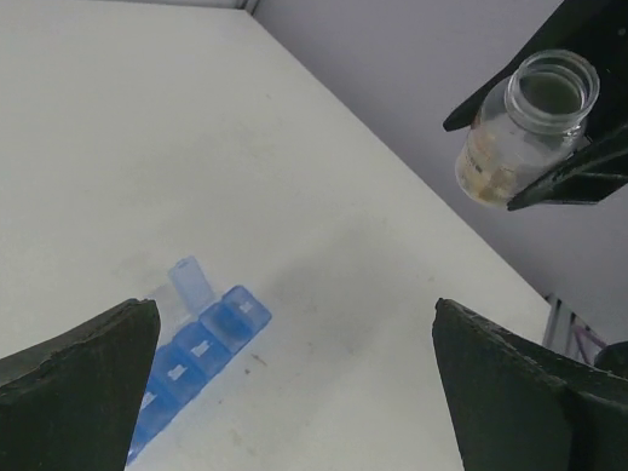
Input: please estimate depth for the bottle
a) 0.122 m
b) 0.221 m
Output: b
Input: will need to grip the bottle, how wide is it
a) 0.218 m
b) 0.101 m
c) 0.047 m
Output: c
Input: length the bottle please
a) 0.411 m
b) 0.190 m
c) 0.088 m
Output: c
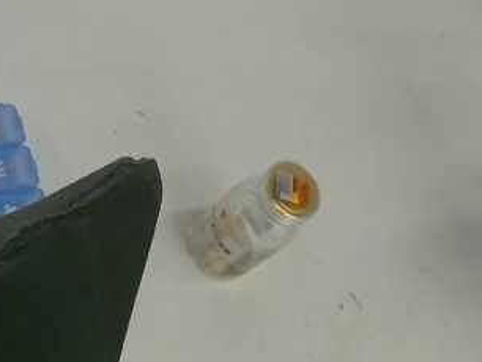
Input: please estimate depth for the bottle
a) 0.374 m
b) 0.182 m
c) 0.127 m
d) 0.261 m
Output: a
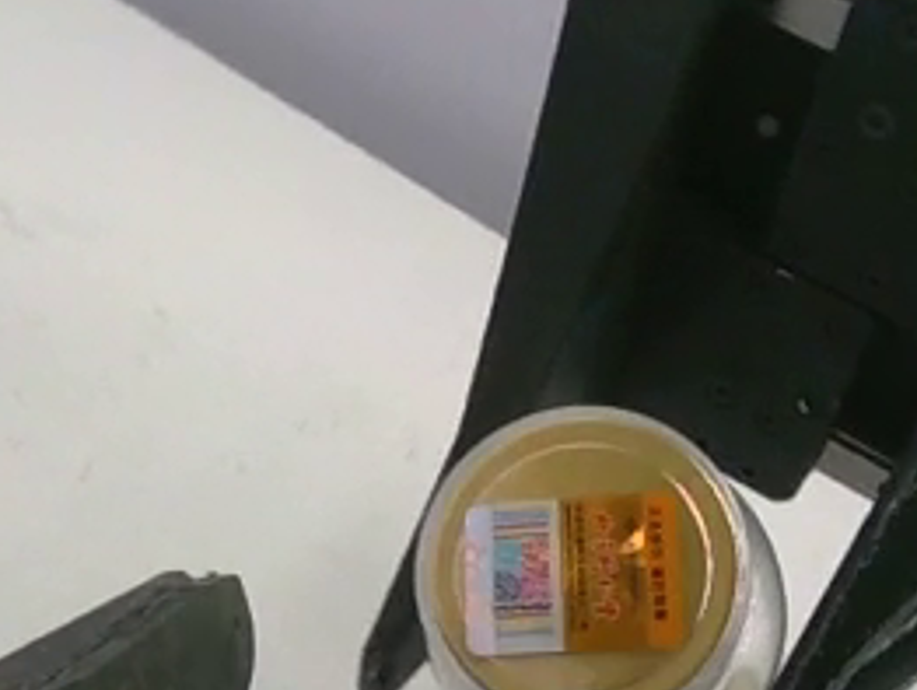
Input: please estimate depth for the sticker at (575, 576)
a) 0.734 m
b) 0.344 m
c) 0.161 m
Output: c
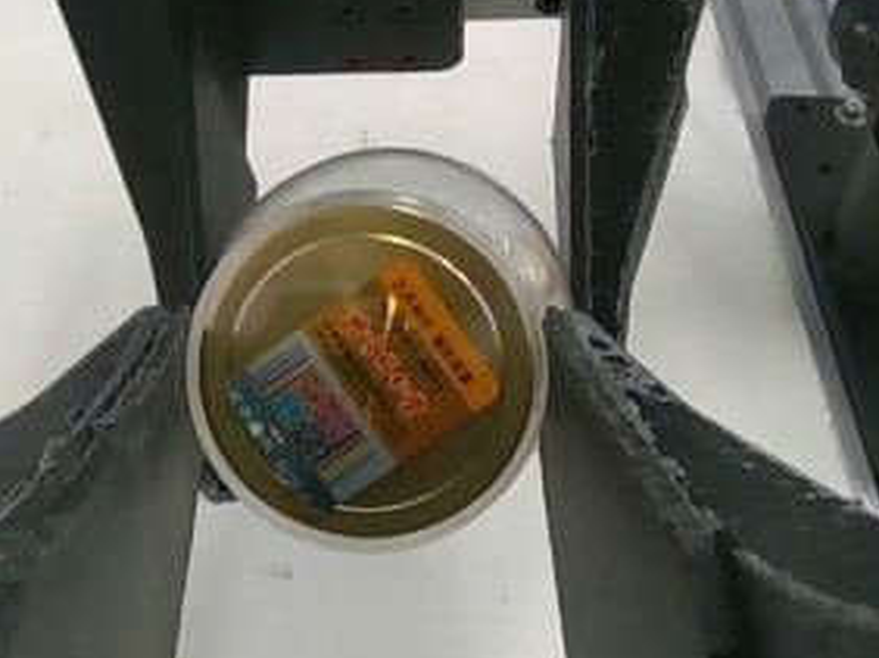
Input: please estimate depth for the sticker
a) 0.242 m
b) 0.440 m
c) 0.801 m
d) 0.133 m
Output: d
